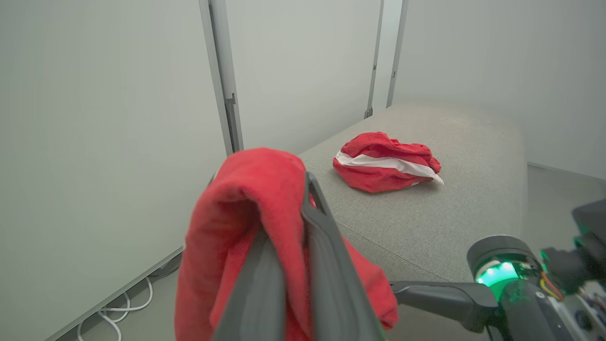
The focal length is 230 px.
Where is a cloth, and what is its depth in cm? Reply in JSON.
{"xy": [381, 165], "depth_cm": 45.9}
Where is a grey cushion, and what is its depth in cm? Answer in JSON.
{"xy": [413, 226], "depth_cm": 40.5}
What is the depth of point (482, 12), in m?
0.97
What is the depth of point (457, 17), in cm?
103.5
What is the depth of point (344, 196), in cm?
48.5
